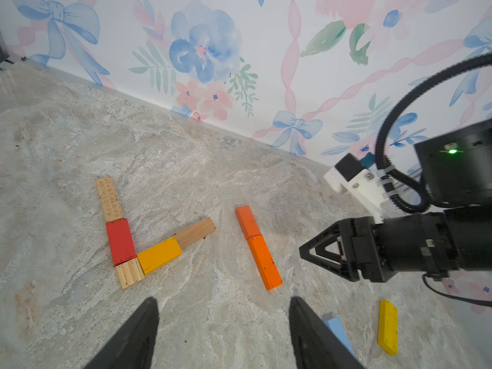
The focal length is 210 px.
<question>What advance is still needed to bring the fingertips level with the red block @ (123, 252)? (in inches) Return JSON.</question>
<answer>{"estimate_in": 6.2}</answer>
<question>Left or right of the claw is the plain wood block @ (195, 232)? Return JSON.</question>
<answer>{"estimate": "left"}</answer>
<question>How far in the gripper's pointing direction does the plain wood block @ (195, 232) lie beyond the fingertips? (in inches) Return JSON.</question>
<answer>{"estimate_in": 8.6}</answer>
<question>Is the red block @ (123, 252) leftward or rightward of the gripper? Return JSON.</question>
<answer>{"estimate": "left"}</answer>
